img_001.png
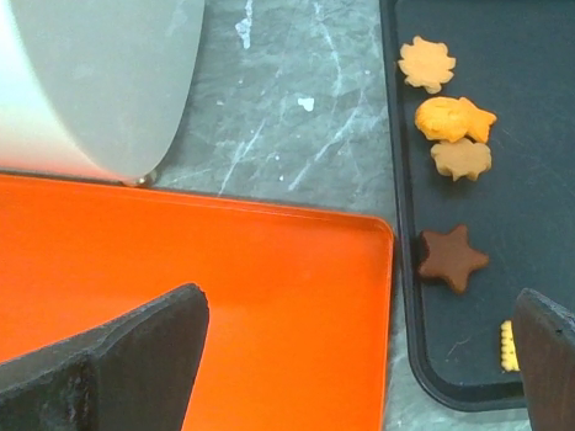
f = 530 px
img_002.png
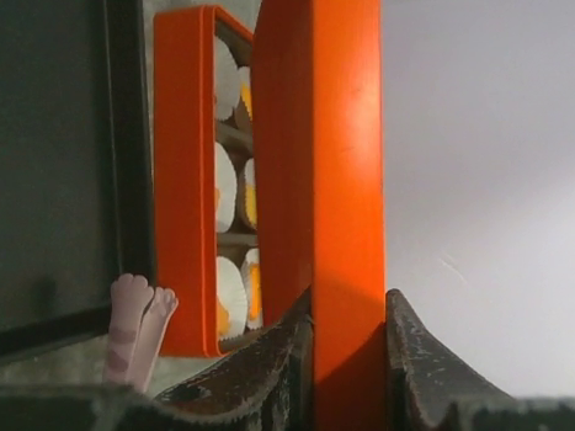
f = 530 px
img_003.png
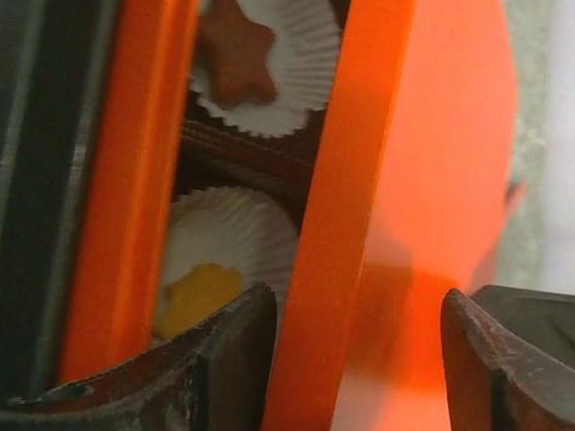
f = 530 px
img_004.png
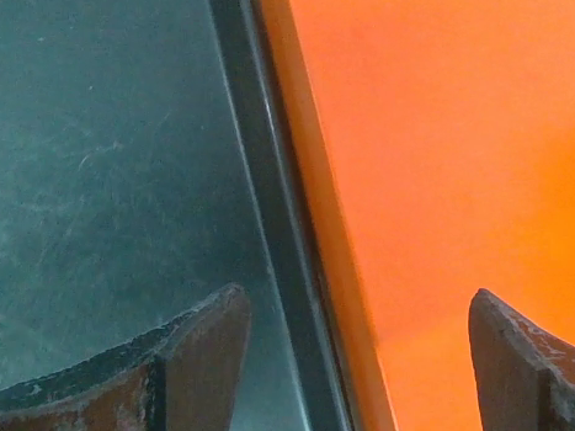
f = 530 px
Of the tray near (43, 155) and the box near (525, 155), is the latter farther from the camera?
no
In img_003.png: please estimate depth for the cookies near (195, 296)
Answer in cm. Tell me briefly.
The depth is 21.6 centimetres.
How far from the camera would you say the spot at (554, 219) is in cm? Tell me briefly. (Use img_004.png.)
Looks like 20.1 centimetres.
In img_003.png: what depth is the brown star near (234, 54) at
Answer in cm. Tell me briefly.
The depth is 22.8 centimetres.
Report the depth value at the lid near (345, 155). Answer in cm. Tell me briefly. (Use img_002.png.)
Roughly 11.4 centimetres.
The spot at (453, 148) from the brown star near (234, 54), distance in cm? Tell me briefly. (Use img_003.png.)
Roughly 10.3 centimetres in a straight line.
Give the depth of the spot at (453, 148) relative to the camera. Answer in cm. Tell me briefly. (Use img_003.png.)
The spot at (453, 148) sits about 17.4 centimetres away.
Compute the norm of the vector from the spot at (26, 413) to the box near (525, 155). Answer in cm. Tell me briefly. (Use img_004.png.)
It comes to 18.8 centimetres.
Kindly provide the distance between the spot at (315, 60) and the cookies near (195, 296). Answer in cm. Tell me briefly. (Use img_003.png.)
Around 11.8 centimetres, point to point.
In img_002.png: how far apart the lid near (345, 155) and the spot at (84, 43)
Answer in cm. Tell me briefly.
roughly 38.2 centimetres
